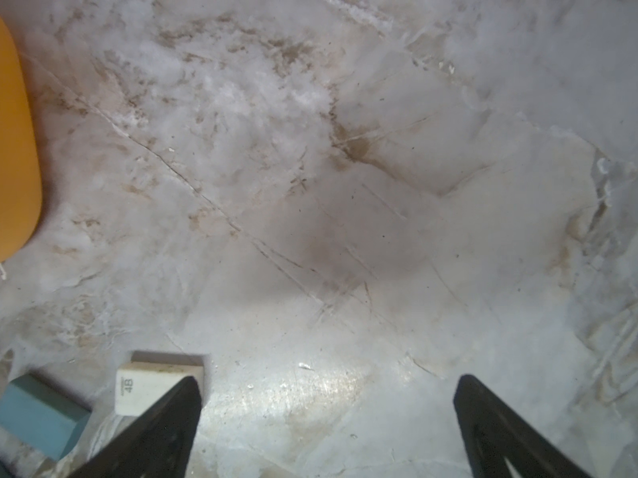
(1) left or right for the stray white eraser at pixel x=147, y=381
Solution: left
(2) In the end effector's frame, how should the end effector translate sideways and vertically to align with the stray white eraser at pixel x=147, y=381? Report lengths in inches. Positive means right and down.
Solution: (-3.9, 1.6)
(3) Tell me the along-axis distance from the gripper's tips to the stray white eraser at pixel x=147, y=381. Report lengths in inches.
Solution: 1.3
